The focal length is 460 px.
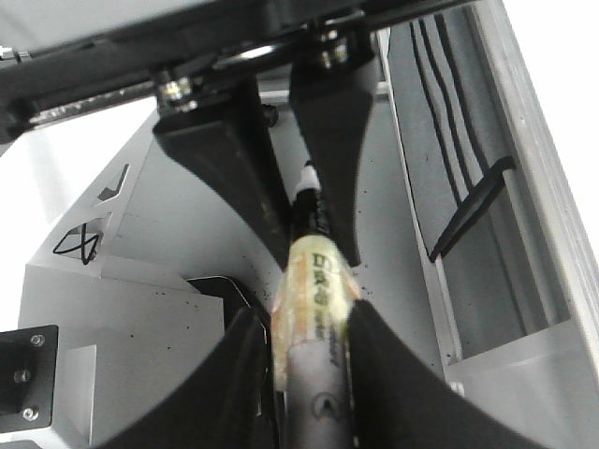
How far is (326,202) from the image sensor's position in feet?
0.449

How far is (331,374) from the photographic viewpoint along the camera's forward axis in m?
0.103

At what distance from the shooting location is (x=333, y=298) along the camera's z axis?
0.395 feet

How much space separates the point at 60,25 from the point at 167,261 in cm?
111.8

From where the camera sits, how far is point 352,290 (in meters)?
0.131

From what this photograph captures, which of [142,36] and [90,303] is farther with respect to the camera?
[90,303]

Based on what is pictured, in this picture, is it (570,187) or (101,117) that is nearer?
(570,187)

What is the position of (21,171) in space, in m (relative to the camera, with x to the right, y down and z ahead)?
(-0.277, -0.042, 0.456)

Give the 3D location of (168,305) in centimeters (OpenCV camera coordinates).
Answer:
(-20.3, 13.6, 69.0)

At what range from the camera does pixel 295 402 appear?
100 millimetres

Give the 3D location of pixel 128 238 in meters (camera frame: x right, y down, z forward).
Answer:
(-0.452, 0.063, 1.192)

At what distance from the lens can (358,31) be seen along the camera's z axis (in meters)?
0.107

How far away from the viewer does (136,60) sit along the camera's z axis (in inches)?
4.44

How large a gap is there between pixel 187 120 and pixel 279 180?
0.048 meters

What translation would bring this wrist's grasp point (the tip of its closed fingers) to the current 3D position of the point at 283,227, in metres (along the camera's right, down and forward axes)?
(-0.007, -0.028, 0.027)

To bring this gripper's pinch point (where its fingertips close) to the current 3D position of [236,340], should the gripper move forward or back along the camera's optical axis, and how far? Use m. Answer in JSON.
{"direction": "back", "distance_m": 0.023}

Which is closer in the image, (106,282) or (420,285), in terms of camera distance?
(106,282)

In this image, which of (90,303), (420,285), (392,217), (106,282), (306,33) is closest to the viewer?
(306,33)

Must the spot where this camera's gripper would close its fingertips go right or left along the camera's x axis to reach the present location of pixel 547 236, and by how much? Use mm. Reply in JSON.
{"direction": "right", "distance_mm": 147}

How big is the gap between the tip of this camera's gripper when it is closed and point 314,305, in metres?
0.009

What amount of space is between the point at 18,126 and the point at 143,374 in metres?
0.534

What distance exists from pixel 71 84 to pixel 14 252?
421 millimetres

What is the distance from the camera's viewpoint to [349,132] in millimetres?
119

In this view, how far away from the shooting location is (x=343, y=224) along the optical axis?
0.141m

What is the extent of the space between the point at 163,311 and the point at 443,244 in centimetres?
40.7

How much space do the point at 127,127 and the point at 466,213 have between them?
1.178 feet

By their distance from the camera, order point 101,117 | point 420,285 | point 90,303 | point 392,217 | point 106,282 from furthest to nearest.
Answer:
1. point 392,217
2. point 420,285
3. point 106,282
4. point 90,303
5. point 101,117
